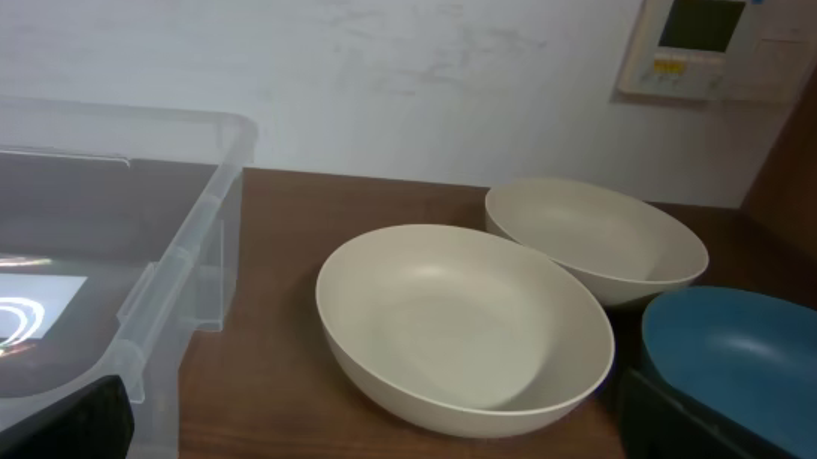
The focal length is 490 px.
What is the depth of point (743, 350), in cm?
36.7
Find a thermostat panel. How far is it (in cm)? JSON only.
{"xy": [693, 39], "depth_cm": 53.1}
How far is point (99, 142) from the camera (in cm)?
35.7
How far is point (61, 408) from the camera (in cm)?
7.9
